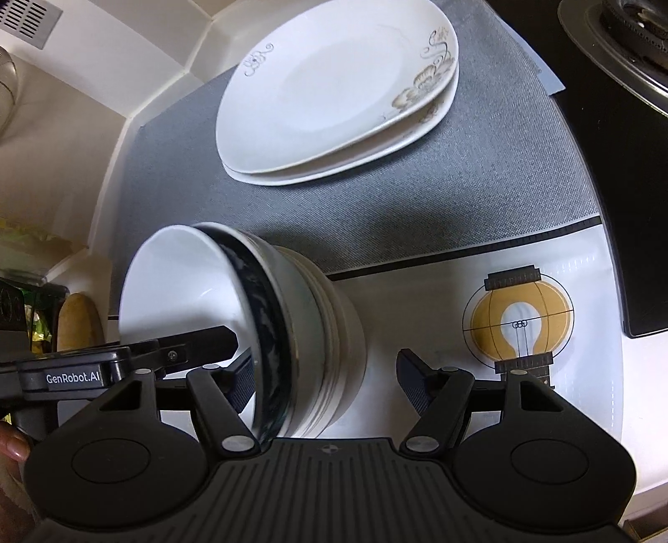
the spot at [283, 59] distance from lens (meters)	0.257
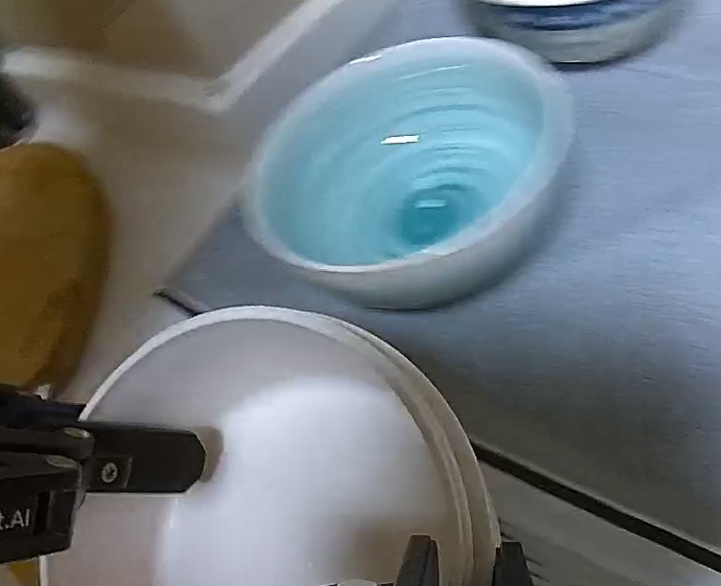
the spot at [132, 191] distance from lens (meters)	0.404
